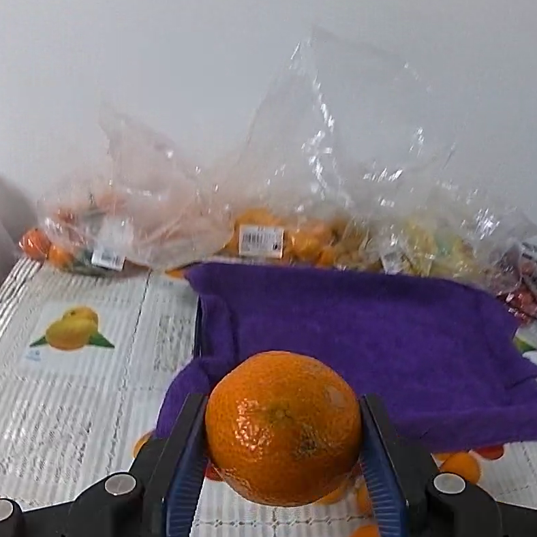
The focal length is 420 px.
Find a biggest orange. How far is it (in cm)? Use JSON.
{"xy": [284, 428], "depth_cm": 9.2}
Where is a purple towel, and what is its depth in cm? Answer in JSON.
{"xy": [432, 346], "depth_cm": 43.8}
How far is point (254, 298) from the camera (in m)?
0.45
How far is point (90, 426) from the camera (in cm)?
30.5
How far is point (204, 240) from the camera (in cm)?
41.0
